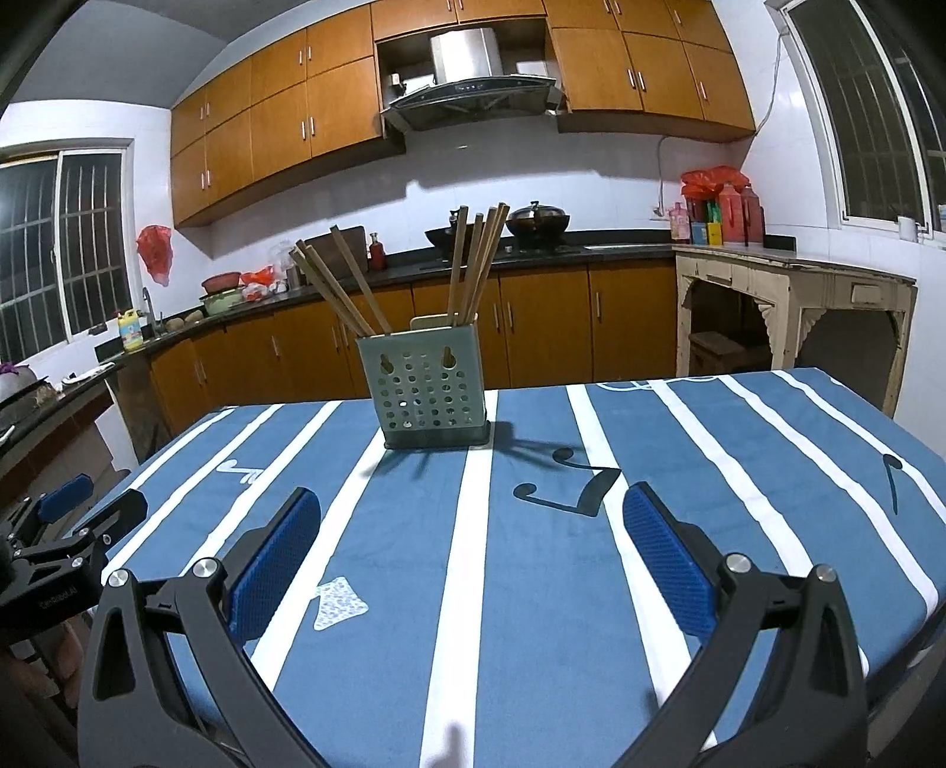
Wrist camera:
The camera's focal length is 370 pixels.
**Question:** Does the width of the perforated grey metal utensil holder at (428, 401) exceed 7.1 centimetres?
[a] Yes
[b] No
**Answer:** a

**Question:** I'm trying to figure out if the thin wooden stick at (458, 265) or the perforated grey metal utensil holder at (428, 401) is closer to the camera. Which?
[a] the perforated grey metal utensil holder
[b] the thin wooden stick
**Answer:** b

